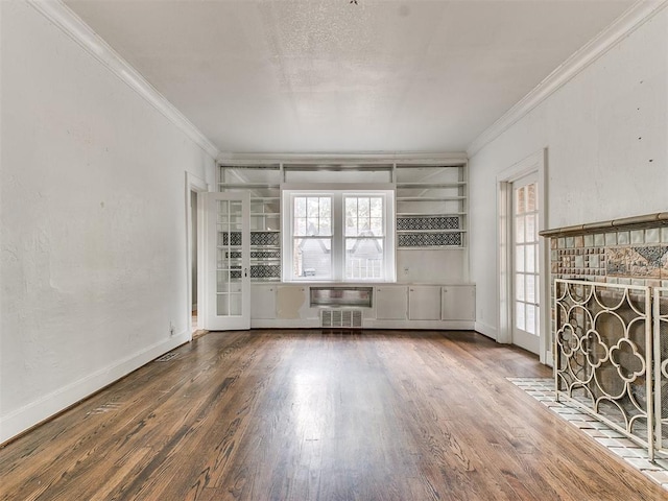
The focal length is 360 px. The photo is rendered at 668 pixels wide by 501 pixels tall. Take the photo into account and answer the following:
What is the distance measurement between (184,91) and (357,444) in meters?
3.51

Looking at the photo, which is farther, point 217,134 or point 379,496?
point 217,134

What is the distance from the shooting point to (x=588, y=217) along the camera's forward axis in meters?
2.97

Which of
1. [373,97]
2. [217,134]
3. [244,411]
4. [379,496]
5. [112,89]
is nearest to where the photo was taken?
[379,496]

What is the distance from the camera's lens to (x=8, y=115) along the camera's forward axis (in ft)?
6.89

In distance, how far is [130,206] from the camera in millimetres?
3357

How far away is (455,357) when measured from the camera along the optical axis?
394 cm

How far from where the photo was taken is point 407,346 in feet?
14.7

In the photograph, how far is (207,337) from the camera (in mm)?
4930

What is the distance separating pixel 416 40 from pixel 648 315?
7.71 ft

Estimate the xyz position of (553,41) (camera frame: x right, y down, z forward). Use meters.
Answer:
(1.69, -1.61, 2.80)

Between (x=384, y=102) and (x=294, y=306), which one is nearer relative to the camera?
(x=384, y=102)

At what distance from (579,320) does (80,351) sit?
359 centimetres

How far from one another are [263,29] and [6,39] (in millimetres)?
1527

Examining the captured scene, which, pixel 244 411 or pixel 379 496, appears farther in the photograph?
pixel 244 411

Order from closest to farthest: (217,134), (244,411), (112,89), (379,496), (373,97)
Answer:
(379,496) → (244,411) → (112,89) → (373,97) → (217,134)

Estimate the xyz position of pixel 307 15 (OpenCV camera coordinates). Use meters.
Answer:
(-0.18, -1.61, 2.49)

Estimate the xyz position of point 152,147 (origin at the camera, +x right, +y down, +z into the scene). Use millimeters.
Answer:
(-1889, -1072, 3793)

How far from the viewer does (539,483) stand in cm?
168

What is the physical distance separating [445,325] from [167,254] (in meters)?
3.98

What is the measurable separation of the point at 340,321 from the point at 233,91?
11.5ft

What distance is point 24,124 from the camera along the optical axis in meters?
2.20

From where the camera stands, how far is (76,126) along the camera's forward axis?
266cm
